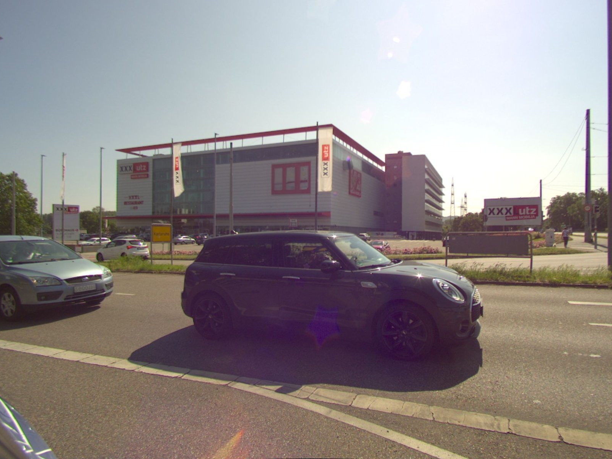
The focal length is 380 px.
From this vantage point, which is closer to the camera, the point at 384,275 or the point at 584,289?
the point at 384,275

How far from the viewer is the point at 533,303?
6.95 meters

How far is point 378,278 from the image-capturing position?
4.29m

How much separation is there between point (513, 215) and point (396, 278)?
63.3 metres

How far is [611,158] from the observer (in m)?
8.82

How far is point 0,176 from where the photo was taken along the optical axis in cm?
5019

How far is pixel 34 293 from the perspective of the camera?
6647 mm

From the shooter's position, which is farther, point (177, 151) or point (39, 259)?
point (177, 151)

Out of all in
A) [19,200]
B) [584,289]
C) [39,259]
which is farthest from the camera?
[19,200]

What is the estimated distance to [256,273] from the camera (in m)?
5.02

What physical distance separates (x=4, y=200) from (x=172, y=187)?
86.6 ft

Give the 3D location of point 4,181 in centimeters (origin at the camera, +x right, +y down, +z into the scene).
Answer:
(-3881, -601, 5018)

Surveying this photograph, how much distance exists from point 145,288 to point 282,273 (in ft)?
23.7

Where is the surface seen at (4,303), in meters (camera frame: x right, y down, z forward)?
(-5.31, 1.26, 6.87)

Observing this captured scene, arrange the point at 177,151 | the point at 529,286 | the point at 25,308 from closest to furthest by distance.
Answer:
the point at 25,308
the point at 529,286
the point at 177,151

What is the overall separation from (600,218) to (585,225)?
7.36 meters

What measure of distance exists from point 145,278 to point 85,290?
6.38 metres

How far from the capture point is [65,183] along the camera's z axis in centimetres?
4377

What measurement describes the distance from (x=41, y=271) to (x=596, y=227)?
3351 cm

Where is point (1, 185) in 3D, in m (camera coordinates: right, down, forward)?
(-38.75, -5.45, 49.63)

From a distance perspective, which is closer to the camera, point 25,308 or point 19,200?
point 25,308

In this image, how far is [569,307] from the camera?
656cm

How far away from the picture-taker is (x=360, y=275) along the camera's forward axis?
4.45 meters
